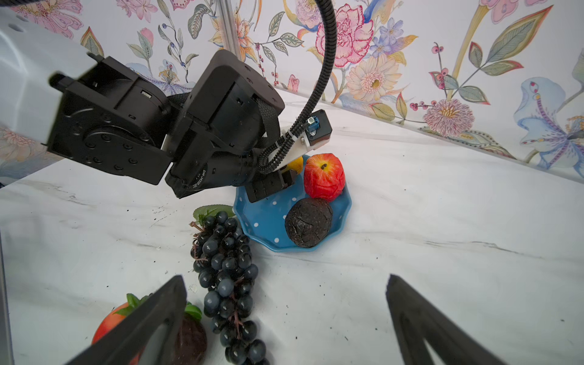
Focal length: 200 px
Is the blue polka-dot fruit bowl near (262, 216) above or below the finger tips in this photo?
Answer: Above.
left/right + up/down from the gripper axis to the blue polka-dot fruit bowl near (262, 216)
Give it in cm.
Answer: 4.0 cm to the left, 12.3 cm down.
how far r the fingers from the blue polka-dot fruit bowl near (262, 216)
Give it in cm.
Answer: Roughly 25.1 cm.
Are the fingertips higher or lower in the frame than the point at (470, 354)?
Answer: Higher.
